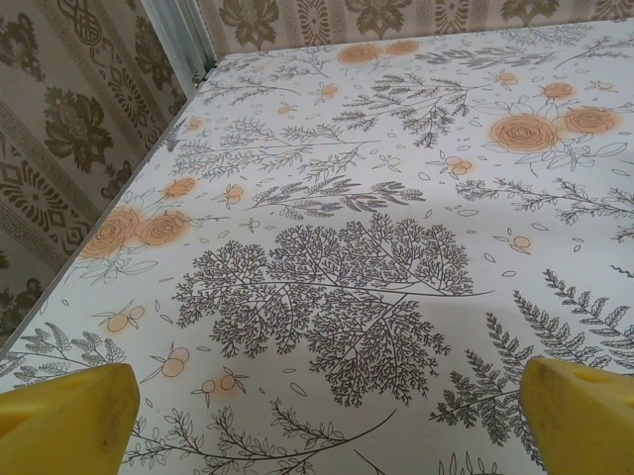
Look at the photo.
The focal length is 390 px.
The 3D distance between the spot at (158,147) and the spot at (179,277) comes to 147mm.
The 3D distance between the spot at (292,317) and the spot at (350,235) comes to 58mm.
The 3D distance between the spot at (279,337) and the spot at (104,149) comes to 280mm.
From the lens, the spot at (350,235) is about 219mm away.
